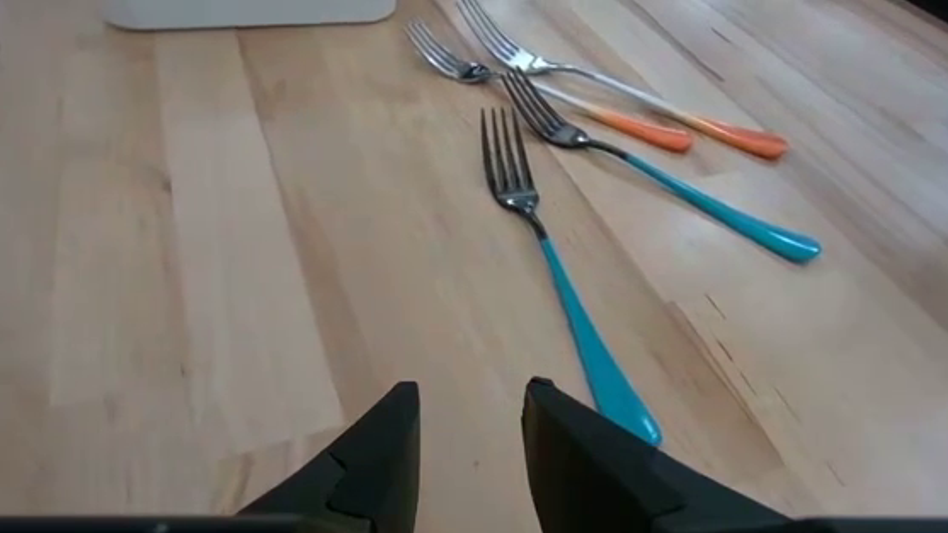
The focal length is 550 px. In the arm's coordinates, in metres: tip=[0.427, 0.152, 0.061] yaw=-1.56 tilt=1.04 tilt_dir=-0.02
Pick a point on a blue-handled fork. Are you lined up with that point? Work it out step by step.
Blue-handled fork: at (790, 244)
Where the gripper would land if it went straight down: (447, 523)
Offset right in the picture ≈ 0.159 m
Offset up in the picture ≈ 0.126 m
Picture right, in the arm's axes = (cos(yaw), sin(yaw)) = (cos(-1.56), sin(-1.56)) = (0.011, -1.000)
Picture up, in the arm's axes = (-sin(yaw), cos(yaw)) = (1.000, 0.011)
Move = offset right × picture right + offset up × picture up = 0.159 × (0.011, -1.000) + 0.126 × (1.000, 0.011) = (0.128, -0.158) m
New position = tip + move = (0.427, 0.152) + (0.128, -0.158) = (0.555, -0.006) m
Distance to move = √(0.128² + (-0.158)²) = 0.203 m
Lined up (within 0.02 m)? 0.203 ≥ 0.02, so no
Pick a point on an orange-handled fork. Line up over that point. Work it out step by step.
Orange-handled fork: at (468, 72)
Where the gripper would land if it went straight down: (447, 523)
Offset right in the picture ≈ 0.018 m
Offset up in the picture ≈ 0.256 m
Picture right, in the arm's axes = (cos(yaw), sin(yaw)) = (cos(-1.56), sin(-1.56)) = (0.011, -1.000)
Picture up, in the arm's axes = (-sin(yaw), cos(yaw)) = (1.000, 0.011)
Move = offset right × picture right + offset up × picture up = 0.018 × (0.011, -1.000) + 0.256 × (1.000, 0.011) = (0.256, -0.015) m
New position = tip + move = (0.427, 0.152) + (0.256, -0.015) = (0.683, 0.137) m
Distance to move = √(0.256² + (-0.015)²) = 0.256 m
Already lined up (within 0.02 m)? 0.256 ≥ 0.02, so no
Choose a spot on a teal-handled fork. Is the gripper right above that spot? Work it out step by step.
Teal-handled fork: at (509, 183)
Where the gripper would land if it went straight down: (447, 523)
Offset right in the picture ≈ 0.033 m
Offset up in the picture ≈ 0.160 m
Picture right, in the arm's axes = (cos(yaw), sin(yaw)) = (cos(-1.56), sin(-1.56)) = (0.011, -1.000)
Picture up, in the arm's axes = (-sin(yaw), cos(yaw)) = (1.000, 0.011)
Move = offset right × picture right + offset up × picture up = 0.033 × (0.011, -1.000) + 0.160 × (1.000, 0.011) = (0.160, -0.031) m
New position = tip + move = (0.427, 0.152) + (0.160, -0.031) = (0.587, 0.121) m
Distance to move = √(0.160² + (-0.031)²) = 0.163 m
Lined up (within 0.02 m)? 0.163 ≥ 0.02, so no
